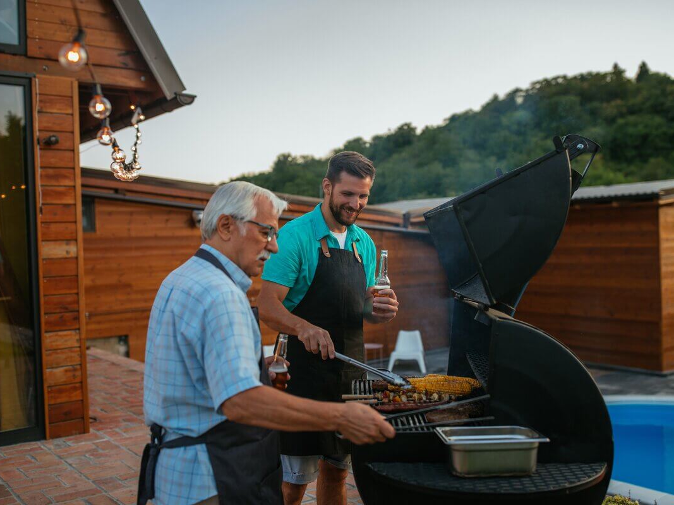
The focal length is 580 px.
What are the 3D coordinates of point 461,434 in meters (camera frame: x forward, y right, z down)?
(1.96, 0.42, 0.62)

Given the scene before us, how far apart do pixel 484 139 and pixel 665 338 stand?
2068 centimetres

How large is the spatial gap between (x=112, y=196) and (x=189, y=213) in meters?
1.41

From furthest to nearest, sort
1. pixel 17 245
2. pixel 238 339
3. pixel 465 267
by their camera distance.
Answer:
1. pixel 17 245
2. pixel 465 267
3. pixel 238 339

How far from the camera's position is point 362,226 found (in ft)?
39.4

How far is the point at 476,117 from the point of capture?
30168 millimetres

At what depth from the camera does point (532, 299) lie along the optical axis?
12033mm

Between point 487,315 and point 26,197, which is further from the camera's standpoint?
point 26,197

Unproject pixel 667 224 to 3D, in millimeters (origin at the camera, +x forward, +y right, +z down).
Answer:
(9963, 5711, -485)

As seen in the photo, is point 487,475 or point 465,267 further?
point 465,267

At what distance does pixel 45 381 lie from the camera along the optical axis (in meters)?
4.79

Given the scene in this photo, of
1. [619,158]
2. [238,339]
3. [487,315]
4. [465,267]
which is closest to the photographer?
[238,339]

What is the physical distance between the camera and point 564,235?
11404 mm

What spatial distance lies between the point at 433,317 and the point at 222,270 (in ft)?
41.4

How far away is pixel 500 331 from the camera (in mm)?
2016

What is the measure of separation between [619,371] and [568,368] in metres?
9.44

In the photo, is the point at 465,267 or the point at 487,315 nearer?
the point at 487,315

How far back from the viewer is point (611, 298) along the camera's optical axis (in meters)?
10.6

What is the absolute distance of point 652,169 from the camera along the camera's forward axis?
83.0 ft

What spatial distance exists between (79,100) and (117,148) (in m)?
2.83

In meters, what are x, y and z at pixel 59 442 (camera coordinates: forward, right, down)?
(4.72, -2.25, 1.54)

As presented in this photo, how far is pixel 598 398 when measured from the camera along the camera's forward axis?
2034mm

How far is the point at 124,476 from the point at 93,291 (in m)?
6.38
